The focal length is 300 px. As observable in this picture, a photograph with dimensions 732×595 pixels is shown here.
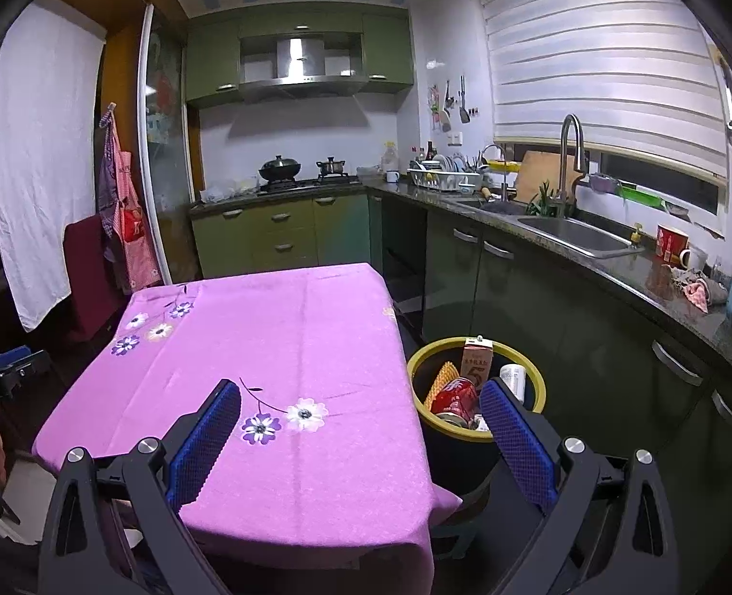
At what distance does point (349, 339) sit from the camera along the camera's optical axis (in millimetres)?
465

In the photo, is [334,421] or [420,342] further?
[420,342]

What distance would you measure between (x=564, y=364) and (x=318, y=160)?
2335 mm

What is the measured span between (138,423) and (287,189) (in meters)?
1.915

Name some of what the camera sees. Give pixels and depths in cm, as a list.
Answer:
- carton [477, 362]: 49.2 cm
- white bottle [513, 374]: 43.6 cm
- sink [571, 233]: 80.1 cm
- orange wrapper [444, 377]: 50.9 cm

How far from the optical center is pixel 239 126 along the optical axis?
6.521ft

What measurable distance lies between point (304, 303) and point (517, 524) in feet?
3.180

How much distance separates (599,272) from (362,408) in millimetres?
568

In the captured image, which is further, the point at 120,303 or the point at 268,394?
the point at 120,303

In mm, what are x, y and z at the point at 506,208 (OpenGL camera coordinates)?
(578, 364, -1076)

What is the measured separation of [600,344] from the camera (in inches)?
19.98

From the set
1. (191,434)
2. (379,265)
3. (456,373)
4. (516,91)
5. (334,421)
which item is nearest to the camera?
(191,434)

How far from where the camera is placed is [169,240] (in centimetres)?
140.0

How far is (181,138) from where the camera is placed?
1.598 m

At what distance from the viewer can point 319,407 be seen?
33.6 centimetres

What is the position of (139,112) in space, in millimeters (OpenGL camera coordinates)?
(-1106, 925, -908)

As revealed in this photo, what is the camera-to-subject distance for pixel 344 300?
0.572m

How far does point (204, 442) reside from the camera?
76mm
